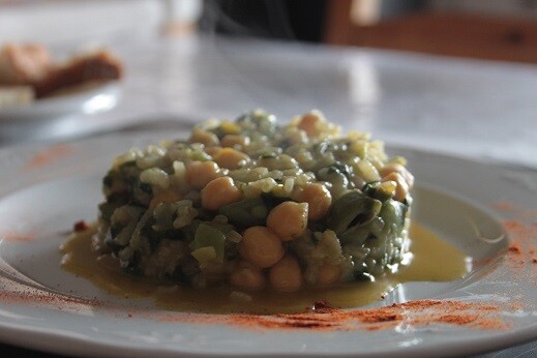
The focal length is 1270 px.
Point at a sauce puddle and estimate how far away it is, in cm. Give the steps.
Location: (266, 301)
Edges: (67, 270), (468, 270)
Size in the image = 468 − 67 = 401 px
Physical size ≈ 11.9 cm
Depth = focal length × physical size / size in the image = 1270 × 11.9 / 401 = 37.7 cm
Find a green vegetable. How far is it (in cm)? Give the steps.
Location: (352, 211)
Edges: (327, 222), (377, 200)
Size in the image = √((377 − 327)² + (222 − 200)²) = 55 px
Physical size ≈ 1.6 cm
Depth = focal length × physical size / size in the image = 1270 × 1.6 / 55 = 36.9 cm
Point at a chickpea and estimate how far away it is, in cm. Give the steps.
Location: (261, 246)
Edges: (242, 236), (280, 258)
Size in the image = √((280 − 242)² + (258 − 236)²) = 44 px
Physical size ≈ 1.3 cm
Depth = focal length × physical size / size in the image = 1270 × 1.3 / 44 = 37.5 cm
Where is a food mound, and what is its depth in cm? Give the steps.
Location: (258, 206)
Edges: (99, 209), (410, 203)
Size in the image = √((410 − 99)² + (209 − 203)²) = 311 px
Physical size ≈ 9.2 cm
Depth = focal length × physical size / size in the image = 1270 × 9.2 / 311 = 37.6 cm
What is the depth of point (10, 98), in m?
0.540
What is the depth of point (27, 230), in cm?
42.0
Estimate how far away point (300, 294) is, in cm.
36.8
